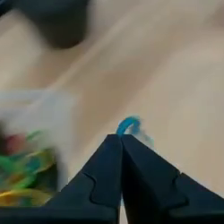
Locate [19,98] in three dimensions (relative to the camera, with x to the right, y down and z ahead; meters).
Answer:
(-0.122, -0.017, 0.370)

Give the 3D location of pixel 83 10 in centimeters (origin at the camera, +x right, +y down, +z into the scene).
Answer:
(-3.3, -11.9, 33.1)

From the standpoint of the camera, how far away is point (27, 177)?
0.958ft

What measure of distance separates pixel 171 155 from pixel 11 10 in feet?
1.038

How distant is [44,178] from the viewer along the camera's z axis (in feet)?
0.990

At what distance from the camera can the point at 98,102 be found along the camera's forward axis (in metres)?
0.365

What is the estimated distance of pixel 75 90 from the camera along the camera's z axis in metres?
0.373

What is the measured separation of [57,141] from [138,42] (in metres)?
0.174

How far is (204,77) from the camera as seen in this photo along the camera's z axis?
14.84 inches

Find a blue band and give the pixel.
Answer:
(128, 125)

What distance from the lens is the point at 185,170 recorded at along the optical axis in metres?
0.332

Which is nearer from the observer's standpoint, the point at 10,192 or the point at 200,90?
the point at 10,192

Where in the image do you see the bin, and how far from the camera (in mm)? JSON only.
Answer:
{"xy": [6, 158], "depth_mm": 309}

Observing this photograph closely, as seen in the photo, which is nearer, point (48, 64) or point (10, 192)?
point (10, 192)

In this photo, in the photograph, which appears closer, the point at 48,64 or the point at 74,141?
the point at 74,141

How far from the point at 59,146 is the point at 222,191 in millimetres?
185

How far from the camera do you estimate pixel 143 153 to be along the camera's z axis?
8.9 cm

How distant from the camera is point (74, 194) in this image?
2.50 inches

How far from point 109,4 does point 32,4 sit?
14.6 centimetres
